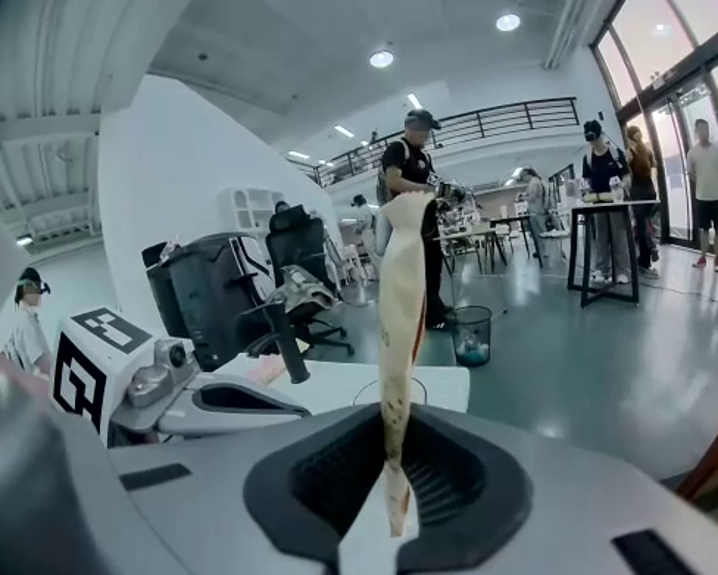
Q1. Estimate the real-world distance between the point at (303,369) and the point at (345,125).
A1. 7258 millimeters

Q2. What distance is the point at (303,369) from the camera at?
A2. 467 millimeters

Q3. Quick one: how much further out is the point at (387,434) than the point at (330,486)?
A3. 22 millimeters

Q4. Is it the case that the point at (345,125) is closer to the camera than the point at (552,346)? Return a boolean.
A4. false

Q5. the point at (570,141) or the point at (358,375) nearer to camera
A5. the point at (358,375)

